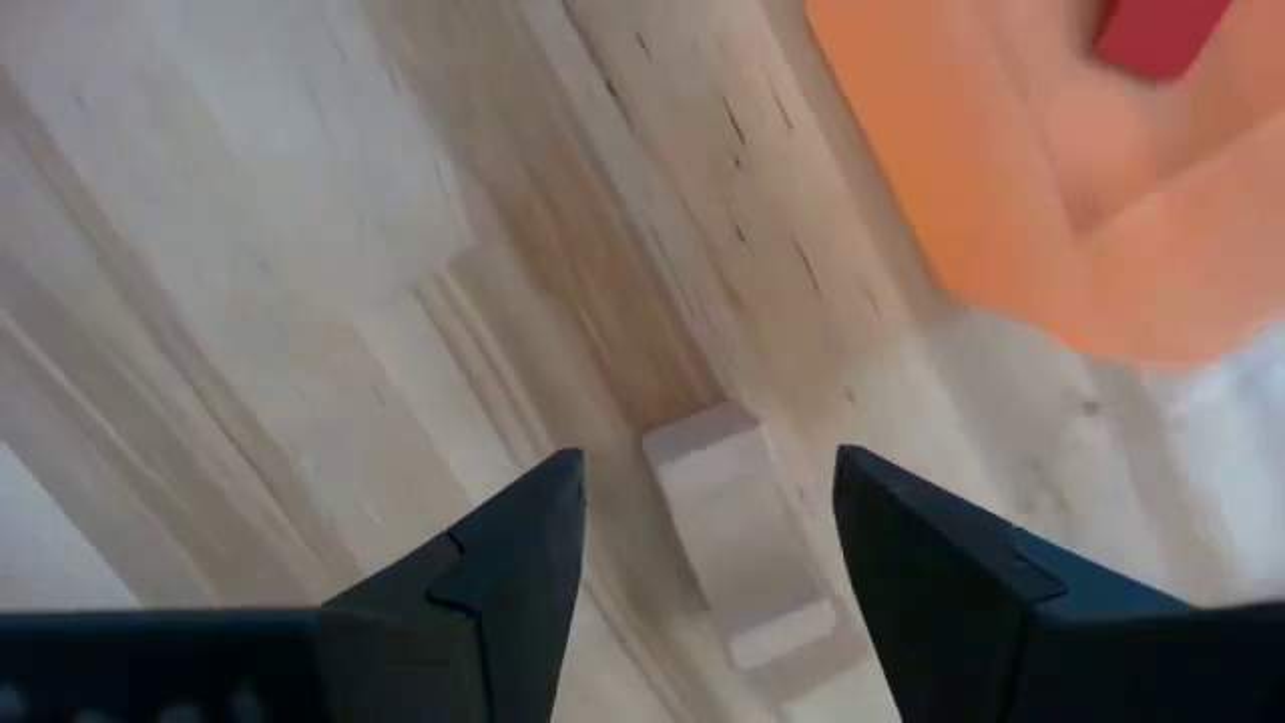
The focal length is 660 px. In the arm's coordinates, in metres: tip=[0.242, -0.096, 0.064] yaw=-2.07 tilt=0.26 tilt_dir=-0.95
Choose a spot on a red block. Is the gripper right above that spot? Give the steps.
Red block: pixel (1153, 37)
Spot straight below the gripper: (662, 394)
Gap right in the image ~ 0.135 m
Gap up in the image ~ 0.099 m
Image right, in the arm's axes = (cos(yaw), sin(yaw)) = (cos(-2.07), sin(-2.07)) = (-0.479, -0.878)
Image up, in the arm's axes = (-sin(yaw), cos(yaw)) = (0.878, -0.479)
Move = gap right * image right + gap up * image up = 0.135 * (-0.479, -0.878) + 0.099 * (0.878, -0.479) = (0.022, -0.166) m
Goal = tip + move = (0.242, -0.096) + (0.022, -0.166) = (0.264, -0.262) m
Distance to move = sqrt(0.022**2 + (-0.166)**2) = 0.167 m
Lined up (within 0.02 m)? 0.167 >= 0.02, so no
